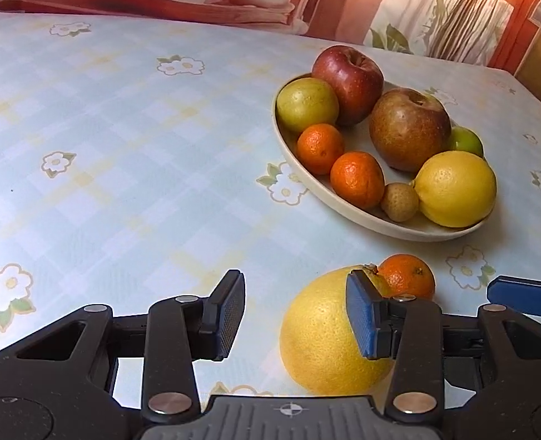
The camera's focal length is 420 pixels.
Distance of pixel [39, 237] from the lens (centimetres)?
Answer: Roughly 21.3 centimetres.
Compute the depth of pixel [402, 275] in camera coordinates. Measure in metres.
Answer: Around 0.224 metres.
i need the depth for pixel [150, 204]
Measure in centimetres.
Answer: About 25.1 centimetres.
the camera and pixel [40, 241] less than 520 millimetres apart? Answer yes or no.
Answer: yes
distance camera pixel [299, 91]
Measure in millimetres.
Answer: 294 millimetres from the camera.
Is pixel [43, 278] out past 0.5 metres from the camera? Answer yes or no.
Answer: no
